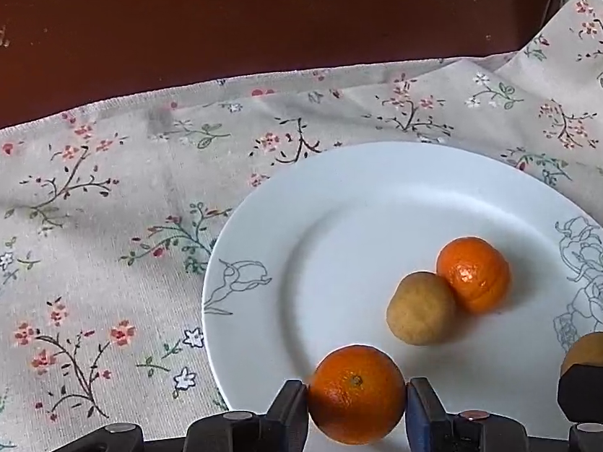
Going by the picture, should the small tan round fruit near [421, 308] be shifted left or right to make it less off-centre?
left
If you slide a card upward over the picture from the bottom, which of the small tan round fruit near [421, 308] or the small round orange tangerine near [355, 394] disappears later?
the small tan round fruit
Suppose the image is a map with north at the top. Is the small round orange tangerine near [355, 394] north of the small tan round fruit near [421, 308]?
no
